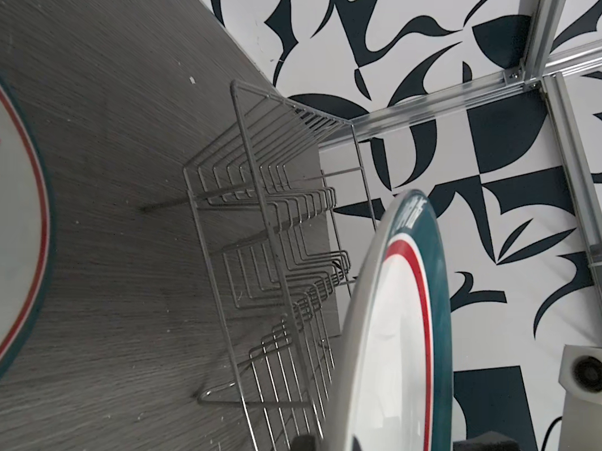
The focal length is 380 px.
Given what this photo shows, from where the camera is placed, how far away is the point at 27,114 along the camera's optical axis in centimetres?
23.5

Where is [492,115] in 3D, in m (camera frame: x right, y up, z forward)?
(0.367, 0.195, 0.713)

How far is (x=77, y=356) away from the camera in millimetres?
228

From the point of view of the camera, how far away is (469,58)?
658mm

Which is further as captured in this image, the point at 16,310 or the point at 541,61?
the point at 541,61

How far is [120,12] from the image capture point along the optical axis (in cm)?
32.2

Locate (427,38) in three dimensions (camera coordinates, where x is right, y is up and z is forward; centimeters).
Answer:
(20.2, 27.6, 60.4)

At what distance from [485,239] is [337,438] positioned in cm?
69.1

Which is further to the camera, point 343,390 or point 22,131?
point 22,131

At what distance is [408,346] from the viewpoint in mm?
178

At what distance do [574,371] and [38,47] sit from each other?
39.5 centimetres

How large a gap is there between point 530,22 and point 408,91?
216 millimetres

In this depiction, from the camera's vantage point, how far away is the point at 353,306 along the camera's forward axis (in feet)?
0.28

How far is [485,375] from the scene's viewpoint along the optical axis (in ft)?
2.08

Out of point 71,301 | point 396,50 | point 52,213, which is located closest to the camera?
point 52,213

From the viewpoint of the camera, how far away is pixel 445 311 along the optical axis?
0.21 meters

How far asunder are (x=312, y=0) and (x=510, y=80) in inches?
16.06

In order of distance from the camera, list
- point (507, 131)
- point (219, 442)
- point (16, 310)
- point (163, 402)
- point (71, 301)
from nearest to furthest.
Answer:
point (16, 310) < point (71, 301) < point (163, 402) < point (219, 442) < point (507, 131)

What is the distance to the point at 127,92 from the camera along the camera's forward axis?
1.018 ft

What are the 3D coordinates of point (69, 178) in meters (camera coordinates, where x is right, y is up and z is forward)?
(-0.145, 0.027, 0.249)

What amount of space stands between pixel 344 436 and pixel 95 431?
0.716ft

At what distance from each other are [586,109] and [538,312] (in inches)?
13.62

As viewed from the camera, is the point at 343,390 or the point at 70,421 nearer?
the point at 343,390
